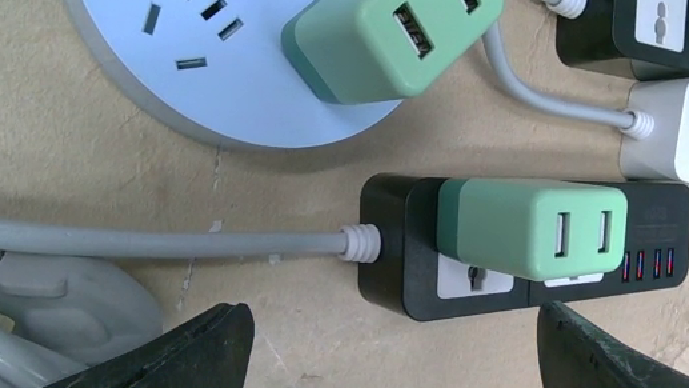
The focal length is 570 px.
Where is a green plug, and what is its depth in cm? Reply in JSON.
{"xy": [536, 230], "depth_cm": 15.2}
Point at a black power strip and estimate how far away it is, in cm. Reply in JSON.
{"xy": [399, 280], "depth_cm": 18.8}
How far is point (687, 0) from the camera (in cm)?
25.1
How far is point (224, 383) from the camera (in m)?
0.128
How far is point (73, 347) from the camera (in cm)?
13.9
